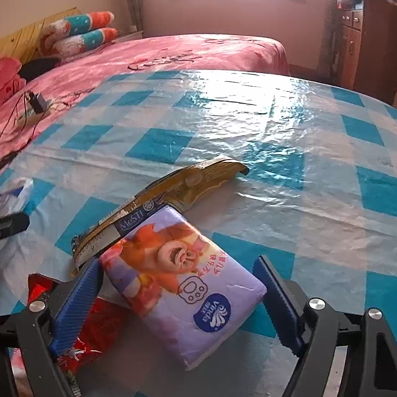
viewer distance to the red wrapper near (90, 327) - 95 mm
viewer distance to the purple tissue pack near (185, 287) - 92 mm
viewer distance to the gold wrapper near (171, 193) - 153 mm
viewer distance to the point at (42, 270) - 135 mm
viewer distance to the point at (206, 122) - 244 mm
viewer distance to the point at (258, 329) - 104 mm
